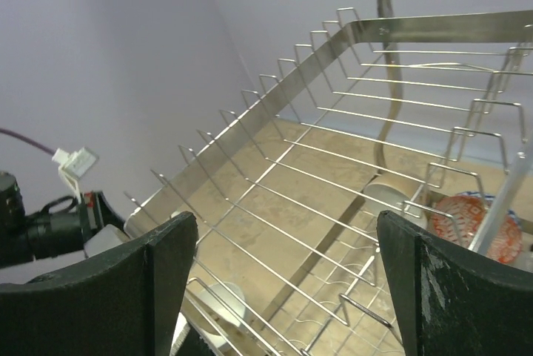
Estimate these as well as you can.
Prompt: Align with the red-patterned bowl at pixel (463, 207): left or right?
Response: right

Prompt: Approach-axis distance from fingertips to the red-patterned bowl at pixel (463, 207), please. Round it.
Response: 20 centimetres

